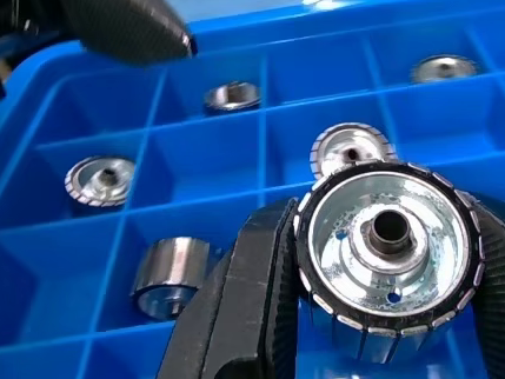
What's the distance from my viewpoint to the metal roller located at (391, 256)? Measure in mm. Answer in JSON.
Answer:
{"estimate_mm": 81}
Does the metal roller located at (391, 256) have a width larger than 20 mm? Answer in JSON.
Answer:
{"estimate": true}
